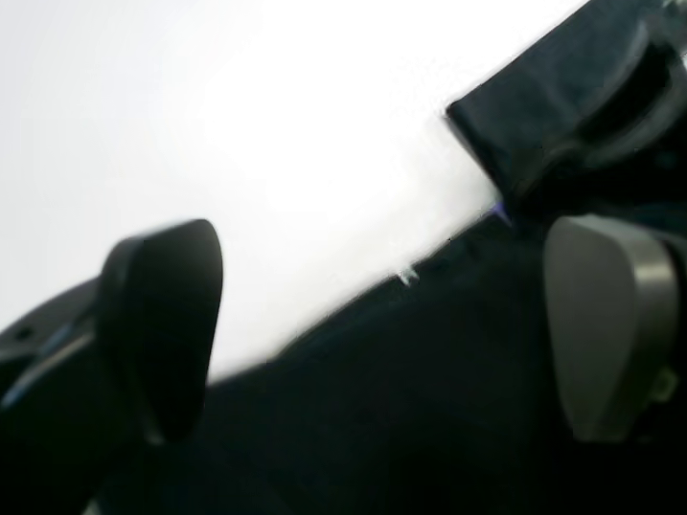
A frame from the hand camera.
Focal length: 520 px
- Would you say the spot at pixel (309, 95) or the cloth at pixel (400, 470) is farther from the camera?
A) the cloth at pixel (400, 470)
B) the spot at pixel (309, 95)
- B
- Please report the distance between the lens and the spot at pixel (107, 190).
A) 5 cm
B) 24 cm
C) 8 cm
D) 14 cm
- B
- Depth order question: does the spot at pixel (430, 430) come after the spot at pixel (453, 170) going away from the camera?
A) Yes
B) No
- B
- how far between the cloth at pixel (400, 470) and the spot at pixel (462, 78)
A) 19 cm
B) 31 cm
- A
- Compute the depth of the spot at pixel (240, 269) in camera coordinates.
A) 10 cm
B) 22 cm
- B
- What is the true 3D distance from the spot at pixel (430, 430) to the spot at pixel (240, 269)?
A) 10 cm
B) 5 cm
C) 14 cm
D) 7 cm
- A
